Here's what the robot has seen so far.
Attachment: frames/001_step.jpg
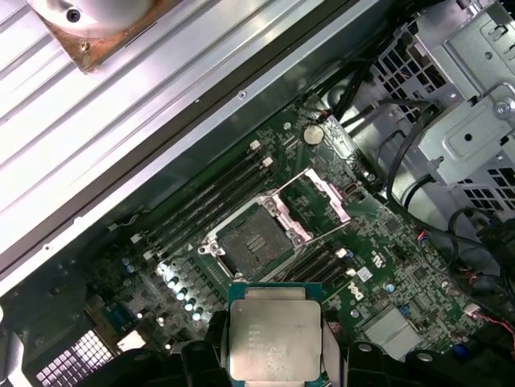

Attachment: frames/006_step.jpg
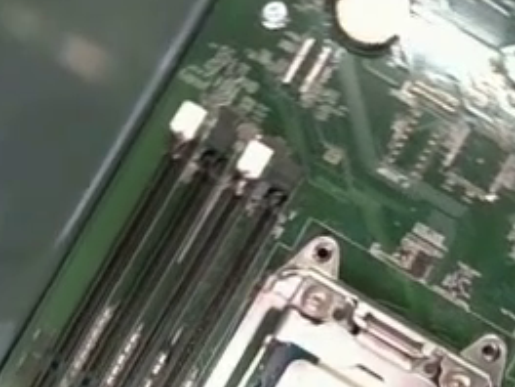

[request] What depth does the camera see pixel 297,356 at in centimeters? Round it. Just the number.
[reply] 22
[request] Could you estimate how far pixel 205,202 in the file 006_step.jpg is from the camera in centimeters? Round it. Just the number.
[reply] 22
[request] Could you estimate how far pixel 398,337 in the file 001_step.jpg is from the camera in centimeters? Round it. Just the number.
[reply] 32
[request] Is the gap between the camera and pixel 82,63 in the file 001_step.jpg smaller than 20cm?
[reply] nope
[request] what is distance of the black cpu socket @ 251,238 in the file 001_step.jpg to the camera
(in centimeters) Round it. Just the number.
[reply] 33
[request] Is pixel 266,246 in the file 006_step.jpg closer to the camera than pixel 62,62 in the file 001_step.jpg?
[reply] yep
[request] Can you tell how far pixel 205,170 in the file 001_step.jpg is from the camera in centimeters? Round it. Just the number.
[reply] 33
